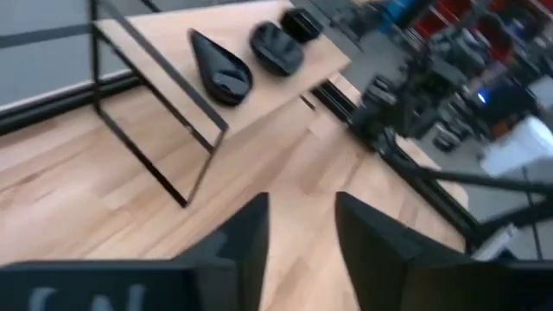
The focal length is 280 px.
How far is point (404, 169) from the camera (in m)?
0.686
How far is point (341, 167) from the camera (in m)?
0.610
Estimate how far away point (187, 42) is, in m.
0.360
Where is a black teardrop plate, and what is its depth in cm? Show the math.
Pixel: (225, 72)
Edges: (204, 85), (227, 50)
Span in pixels = √((227 - 204)² + (85 - 50)²) = 42 px
Actual span ≈ 4.9 cm
Distance = focal length · actual span / span in pixels = 280 · 4.9 / 42 = 32.7 cm
